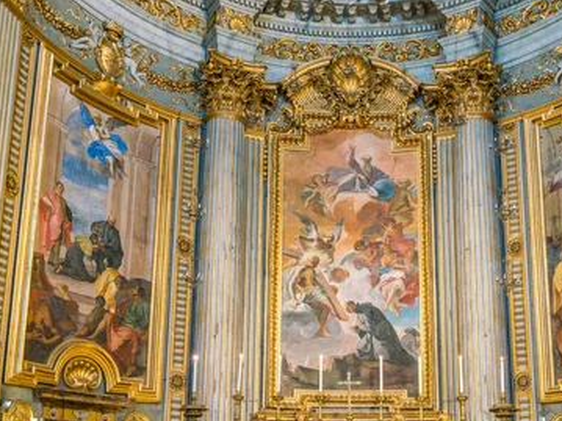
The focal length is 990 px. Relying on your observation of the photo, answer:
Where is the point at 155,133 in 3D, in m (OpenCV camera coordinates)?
(-2.11, -1.30, 16.92)

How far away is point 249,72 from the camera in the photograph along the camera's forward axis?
17.5 m

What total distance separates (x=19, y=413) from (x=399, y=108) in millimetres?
8482

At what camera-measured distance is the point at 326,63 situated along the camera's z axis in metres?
18.1

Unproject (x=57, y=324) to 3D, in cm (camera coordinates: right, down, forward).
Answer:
(-319, 163, 1451)

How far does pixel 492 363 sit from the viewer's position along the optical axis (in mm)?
15640

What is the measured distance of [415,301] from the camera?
16.9 m

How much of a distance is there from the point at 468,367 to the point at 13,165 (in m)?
7.67

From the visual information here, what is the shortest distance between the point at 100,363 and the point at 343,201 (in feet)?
17.2

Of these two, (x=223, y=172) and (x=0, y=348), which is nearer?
(x=0, y=348)

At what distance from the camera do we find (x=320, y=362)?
16.4 meters

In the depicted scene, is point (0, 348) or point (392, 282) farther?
point (392, 282)

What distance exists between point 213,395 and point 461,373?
395cm

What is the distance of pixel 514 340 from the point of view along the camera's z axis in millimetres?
15872

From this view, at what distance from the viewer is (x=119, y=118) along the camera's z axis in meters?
16.3

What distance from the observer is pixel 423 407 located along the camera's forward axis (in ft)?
52.8

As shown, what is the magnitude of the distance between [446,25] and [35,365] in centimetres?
923

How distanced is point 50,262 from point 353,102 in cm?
632

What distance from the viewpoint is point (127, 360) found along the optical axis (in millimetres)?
15535

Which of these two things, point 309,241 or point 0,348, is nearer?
point 0,348

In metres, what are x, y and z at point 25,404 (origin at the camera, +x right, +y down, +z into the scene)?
(-3.38, 2.57, 13.56)
